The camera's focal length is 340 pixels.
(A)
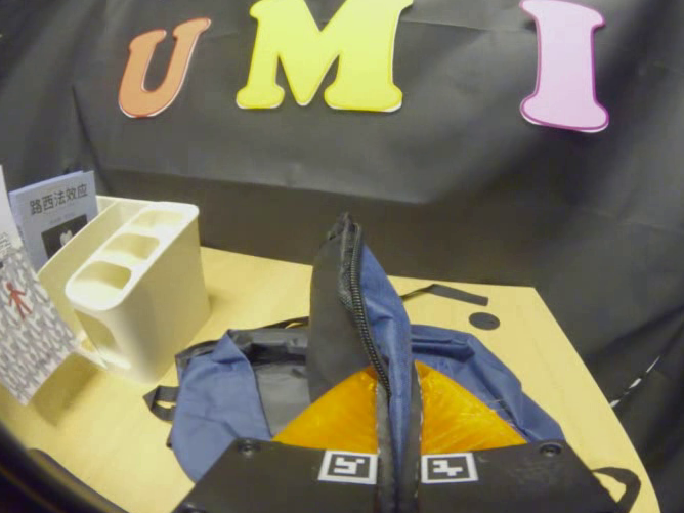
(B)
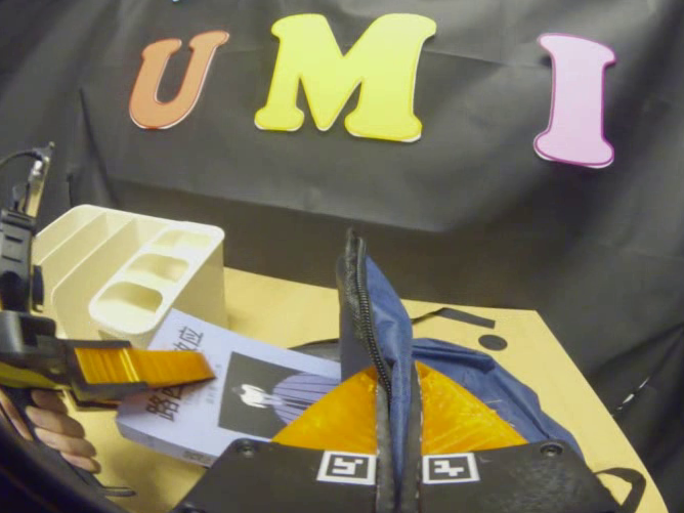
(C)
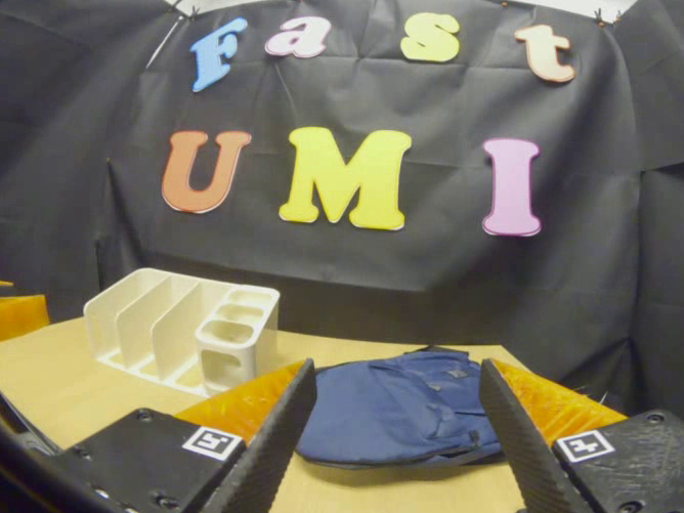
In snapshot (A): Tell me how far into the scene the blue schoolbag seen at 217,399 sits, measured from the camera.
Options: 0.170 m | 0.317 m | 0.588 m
0.317 m

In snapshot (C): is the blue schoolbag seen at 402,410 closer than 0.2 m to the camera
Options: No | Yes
No

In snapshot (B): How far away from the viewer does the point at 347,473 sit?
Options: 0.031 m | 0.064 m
0.064 m

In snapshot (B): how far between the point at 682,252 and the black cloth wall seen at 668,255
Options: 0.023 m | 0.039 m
0.039 m

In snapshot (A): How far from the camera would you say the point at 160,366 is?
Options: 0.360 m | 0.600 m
0.360 m

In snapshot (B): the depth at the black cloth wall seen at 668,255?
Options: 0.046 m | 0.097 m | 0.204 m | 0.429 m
0.429 m

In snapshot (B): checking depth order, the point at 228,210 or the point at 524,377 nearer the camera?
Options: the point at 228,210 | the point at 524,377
the point at 524,377

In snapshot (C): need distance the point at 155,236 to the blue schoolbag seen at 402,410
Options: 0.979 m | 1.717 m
0.979 m

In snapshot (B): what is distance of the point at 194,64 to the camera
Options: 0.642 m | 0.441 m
0.642 m

